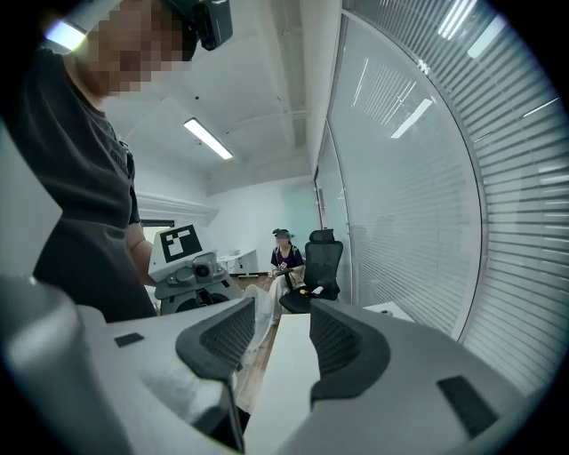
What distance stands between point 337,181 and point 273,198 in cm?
219.7

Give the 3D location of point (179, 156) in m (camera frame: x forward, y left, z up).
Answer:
(2.496, 2.540, 1.812)

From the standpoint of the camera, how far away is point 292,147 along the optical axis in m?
3.300

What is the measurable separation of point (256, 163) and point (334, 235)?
9.652 feet

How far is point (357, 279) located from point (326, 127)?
1.663 m

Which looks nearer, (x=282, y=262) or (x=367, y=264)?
(x=367, y=264)

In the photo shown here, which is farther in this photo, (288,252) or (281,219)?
(281,219)

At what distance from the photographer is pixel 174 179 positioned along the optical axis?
2.488 m

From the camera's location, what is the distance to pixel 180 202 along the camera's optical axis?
2270 millimetres

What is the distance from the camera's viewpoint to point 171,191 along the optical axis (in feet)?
7.944

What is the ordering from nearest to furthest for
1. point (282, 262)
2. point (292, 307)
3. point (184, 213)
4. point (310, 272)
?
point (292, 307)
point (310, 272)
point (282, 262)
point (184, 213)

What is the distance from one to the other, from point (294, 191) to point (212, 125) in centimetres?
234.5

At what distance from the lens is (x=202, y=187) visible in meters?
3.441

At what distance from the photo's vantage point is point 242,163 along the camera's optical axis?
3.450 m

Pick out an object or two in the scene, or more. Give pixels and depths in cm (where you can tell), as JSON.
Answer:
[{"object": "seated person", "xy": [285, 259], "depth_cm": 179.4}, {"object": "lid", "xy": [262, 314]}]

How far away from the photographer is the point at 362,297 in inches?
40.04

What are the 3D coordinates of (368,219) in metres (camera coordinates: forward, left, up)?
(0.833, -0.572, 0.083)

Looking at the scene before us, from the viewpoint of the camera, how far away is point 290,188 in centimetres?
331.2
